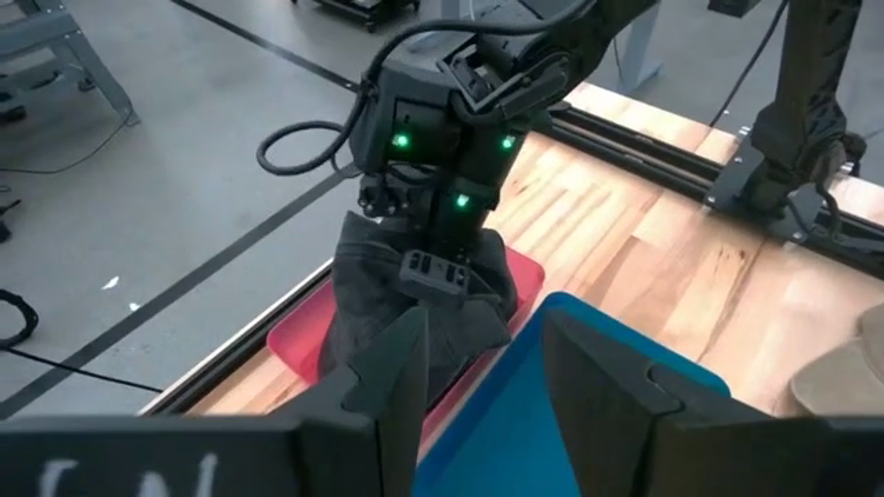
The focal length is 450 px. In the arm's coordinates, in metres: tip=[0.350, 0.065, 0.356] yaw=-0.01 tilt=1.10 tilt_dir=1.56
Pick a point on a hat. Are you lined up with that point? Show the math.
Hat: pixel (373, 298)
Going straight down, the gripper lands: below the image
Error right in the image ≈ -0.078 m
Error up in the image ≈ 0.193 m
Image right, in the arm's axes = (cos(yaw), sin(yaw)) = (cos(-0.01), sin(-0.01)) = (1.000, -0.010)
Image up, in the arm's axes = (-sin(yaw), cos(yaw)) = (0.010, 1.000)
Move = error right * image right + error up * image up = -0.078 * (1.000, -0.010) + 0.193 * (0.010, 1.000) = (-0.076, 0.194) m
Goal = tip + move = (0.350, 0.065) + (-0.076, 0.194) = (0.274, 0.259) m
Distance to move = sqrt((-0.076)^2 + 0.194^2) = 0.208 m
Lined up (within 0.02 m)? 0.208 >= 0.02, so no
